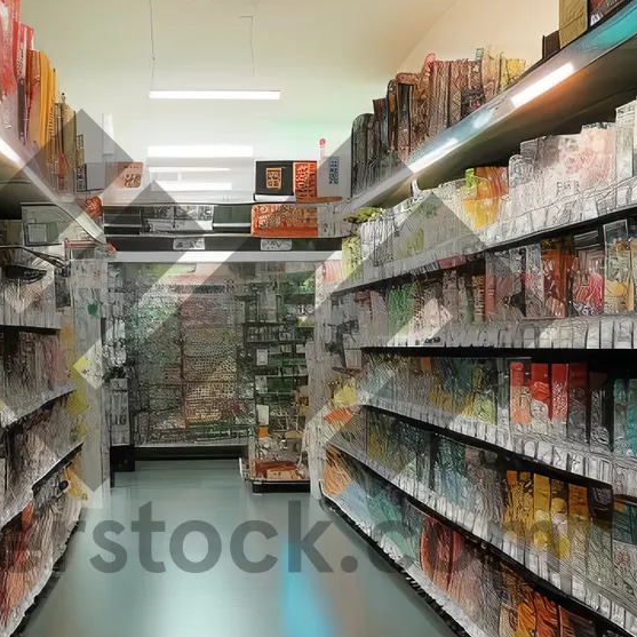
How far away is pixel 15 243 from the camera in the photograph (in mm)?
4138

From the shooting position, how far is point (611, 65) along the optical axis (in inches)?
108

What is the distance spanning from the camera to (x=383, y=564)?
18.3ft

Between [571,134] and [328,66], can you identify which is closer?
[571,134]

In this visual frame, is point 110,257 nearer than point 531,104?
No

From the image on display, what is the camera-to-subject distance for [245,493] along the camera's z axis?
8.09 metres

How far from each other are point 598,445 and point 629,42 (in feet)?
4.04

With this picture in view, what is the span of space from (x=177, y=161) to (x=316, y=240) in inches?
162

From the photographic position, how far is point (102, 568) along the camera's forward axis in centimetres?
538

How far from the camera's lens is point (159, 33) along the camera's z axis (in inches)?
291

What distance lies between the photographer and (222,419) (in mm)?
10618

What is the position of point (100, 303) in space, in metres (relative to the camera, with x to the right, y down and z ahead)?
(-2.20, -0.15, 8.39)

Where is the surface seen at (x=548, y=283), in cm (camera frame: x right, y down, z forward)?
(80, -12, 312)

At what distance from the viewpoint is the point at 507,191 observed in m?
3.59

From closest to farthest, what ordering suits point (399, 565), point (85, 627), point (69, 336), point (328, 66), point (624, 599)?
point (624, 599)
point (85, 627)
point (399, 565)
point (69, 336)
point (328, 66)

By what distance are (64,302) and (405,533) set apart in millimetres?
2888

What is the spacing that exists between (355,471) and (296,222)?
2.78m

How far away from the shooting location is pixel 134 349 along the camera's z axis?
10360 millimetres

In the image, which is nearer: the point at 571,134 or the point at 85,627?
the point at 571,134

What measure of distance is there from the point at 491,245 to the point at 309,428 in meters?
5.10

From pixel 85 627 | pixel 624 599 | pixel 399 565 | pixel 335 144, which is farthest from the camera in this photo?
pixel 335 144

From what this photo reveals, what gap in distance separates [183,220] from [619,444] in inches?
303

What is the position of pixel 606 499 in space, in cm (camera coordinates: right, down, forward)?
(92, 59, 290)
